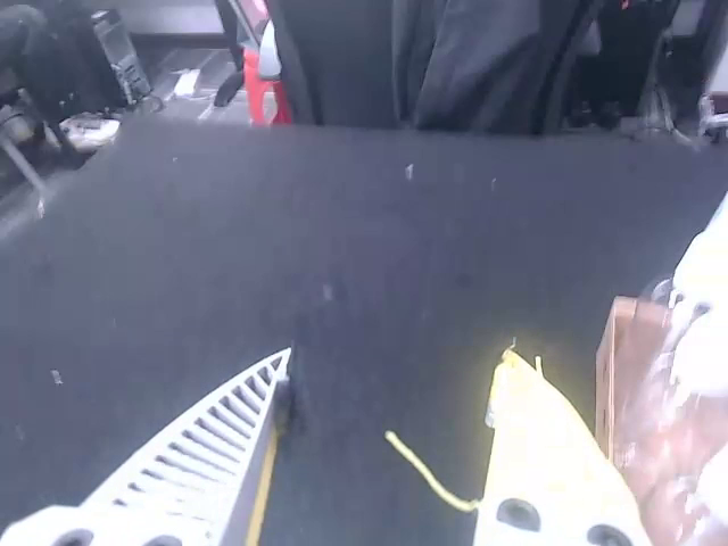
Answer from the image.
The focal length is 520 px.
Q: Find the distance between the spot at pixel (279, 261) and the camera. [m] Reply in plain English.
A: The camera is separated from the spot at pixel (279, 261) by 0.492 meters.
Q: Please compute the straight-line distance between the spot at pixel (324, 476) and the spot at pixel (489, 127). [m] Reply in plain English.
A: A string stretched from the spot at pixel (324, 476) to the spot at pixel (489, 127) would measure 0.508 meters.
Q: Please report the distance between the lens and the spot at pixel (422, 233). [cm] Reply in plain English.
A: Looking through the camera, the spot at pixel (422, 233) is about 48.9 centimeters away.
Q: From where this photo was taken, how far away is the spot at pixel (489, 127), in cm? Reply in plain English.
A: Looking through the camera, the spot at pixel (489, 127) is about 68.3 centimeters away.
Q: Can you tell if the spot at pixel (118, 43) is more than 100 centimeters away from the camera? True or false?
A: True.
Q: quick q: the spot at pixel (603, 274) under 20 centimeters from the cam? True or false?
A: False.
